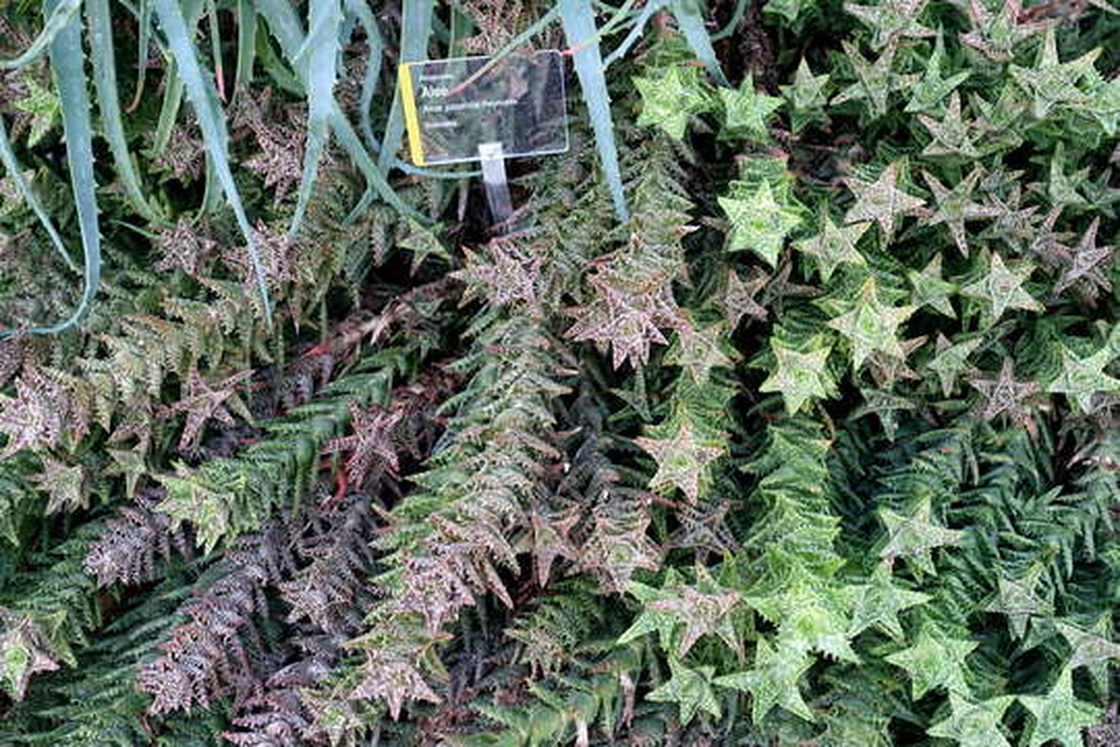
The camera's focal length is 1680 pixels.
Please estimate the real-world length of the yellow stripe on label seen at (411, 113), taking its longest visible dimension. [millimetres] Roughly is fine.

about 67 mm

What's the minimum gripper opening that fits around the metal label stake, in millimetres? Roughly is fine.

about 16 mm

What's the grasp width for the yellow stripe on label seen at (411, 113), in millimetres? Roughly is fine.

about 8 mm

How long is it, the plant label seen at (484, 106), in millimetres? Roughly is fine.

about 107 mm

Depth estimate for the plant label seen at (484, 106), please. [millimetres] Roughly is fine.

about 1118 mm

